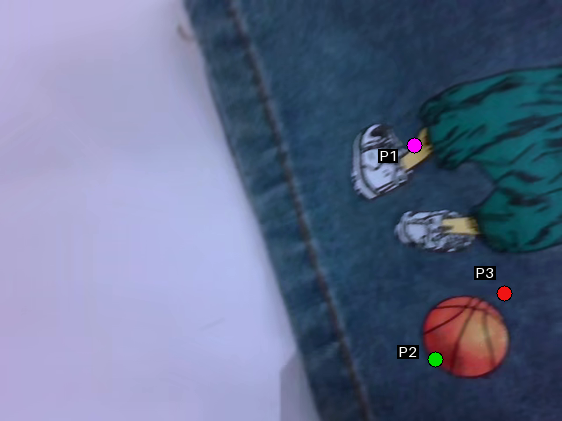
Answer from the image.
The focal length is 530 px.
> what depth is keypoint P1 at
Approximately 0.184 m.
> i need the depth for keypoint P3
0.182 m, roughly.
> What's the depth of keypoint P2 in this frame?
It's roughly 0.185 m from the lens.
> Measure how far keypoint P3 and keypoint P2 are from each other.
Close to 0.033 m.
